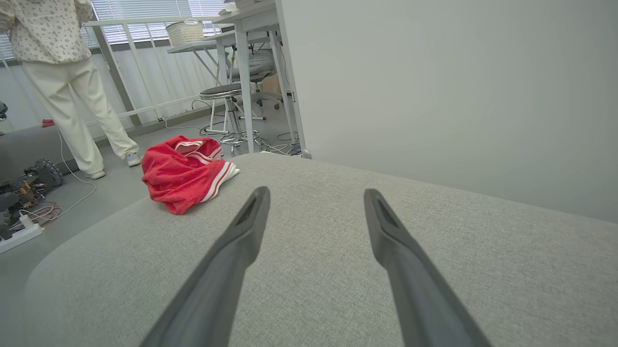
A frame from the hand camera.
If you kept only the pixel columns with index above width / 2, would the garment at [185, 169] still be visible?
no
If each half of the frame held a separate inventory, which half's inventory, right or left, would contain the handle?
right
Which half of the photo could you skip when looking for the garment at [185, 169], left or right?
right
